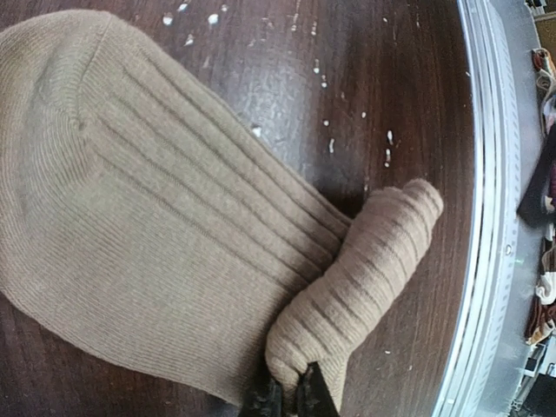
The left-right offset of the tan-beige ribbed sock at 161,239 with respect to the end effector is 0.035 m left.
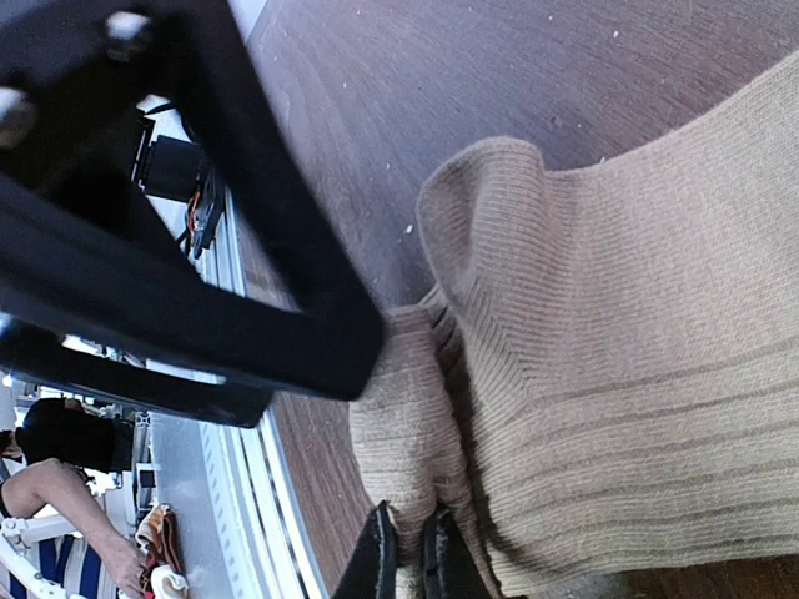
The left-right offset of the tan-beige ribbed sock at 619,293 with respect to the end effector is 0.035 m right.
